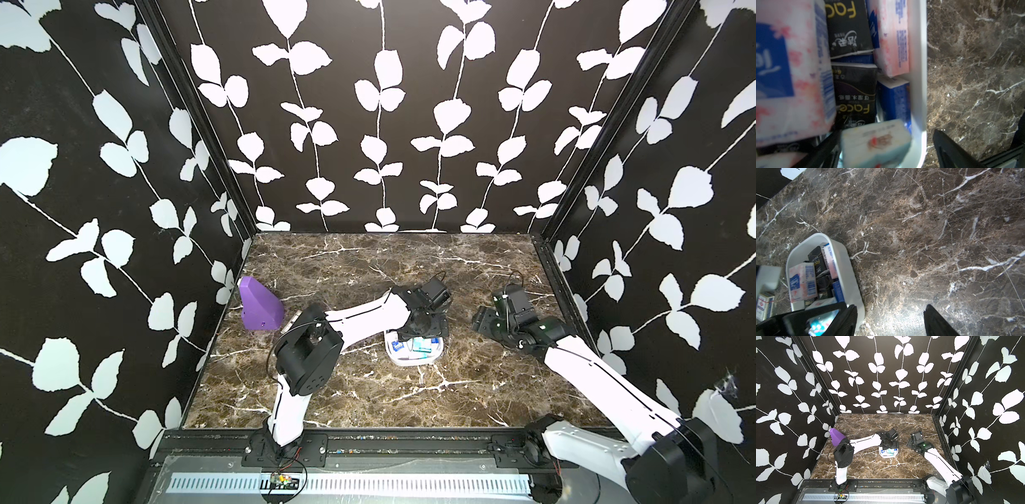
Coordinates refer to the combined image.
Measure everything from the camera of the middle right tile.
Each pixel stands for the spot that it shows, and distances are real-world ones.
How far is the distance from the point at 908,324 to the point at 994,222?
10.18 inches

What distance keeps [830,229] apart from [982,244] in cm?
38.8

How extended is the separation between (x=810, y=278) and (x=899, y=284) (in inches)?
8.02

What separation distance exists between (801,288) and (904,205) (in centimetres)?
28.9

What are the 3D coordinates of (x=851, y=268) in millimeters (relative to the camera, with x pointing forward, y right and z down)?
(240, -96, 34)

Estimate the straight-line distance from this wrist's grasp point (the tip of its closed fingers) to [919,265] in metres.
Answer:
0.139

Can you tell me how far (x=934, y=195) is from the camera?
214 mm

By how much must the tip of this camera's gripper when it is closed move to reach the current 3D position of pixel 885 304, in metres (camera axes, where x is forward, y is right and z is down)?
(0.134, -0.009, 0.064)

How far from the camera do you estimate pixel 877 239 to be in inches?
9.82

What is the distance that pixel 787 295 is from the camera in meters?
0.338

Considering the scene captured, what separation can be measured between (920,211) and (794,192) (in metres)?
0.486

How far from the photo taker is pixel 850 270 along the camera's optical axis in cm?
23.3

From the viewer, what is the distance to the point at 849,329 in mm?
80

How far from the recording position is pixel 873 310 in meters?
0.238

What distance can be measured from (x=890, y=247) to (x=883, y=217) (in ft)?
0.259

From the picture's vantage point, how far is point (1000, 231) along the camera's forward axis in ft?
0.573

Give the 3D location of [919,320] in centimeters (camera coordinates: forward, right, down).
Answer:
(20.5, 6.5, 13.5)

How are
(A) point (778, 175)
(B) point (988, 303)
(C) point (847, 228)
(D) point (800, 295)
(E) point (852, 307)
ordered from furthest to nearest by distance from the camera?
1. (A) point (778, 175)
2. (C) point (847, 228)
3. (D) point (800, 295)
4. (B) point (988, 303)
5. (E) point (852, 307)

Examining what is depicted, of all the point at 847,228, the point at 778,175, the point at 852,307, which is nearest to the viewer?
the point at 852,307

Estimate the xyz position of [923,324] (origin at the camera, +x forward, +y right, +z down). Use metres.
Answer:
(0.202, 0.073, 0.140)

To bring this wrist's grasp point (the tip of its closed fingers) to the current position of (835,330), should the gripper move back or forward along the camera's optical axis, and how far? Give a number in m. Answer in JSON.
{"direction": "back", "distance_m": 0.034}

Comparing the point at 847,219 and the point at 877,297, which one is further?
the point at 847,219

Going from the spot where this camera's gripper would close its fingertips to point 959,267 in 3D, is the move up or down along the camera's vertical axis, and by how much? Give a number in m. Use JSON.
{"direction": "up", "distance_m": 0.027}

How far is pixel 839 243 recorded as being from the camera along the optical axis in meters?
0.238

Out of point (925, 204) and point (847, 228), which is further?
point (847, 228)

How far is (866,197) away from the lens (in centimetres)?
27.0

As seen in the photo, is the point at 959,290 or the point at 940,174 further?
the point at 940,174
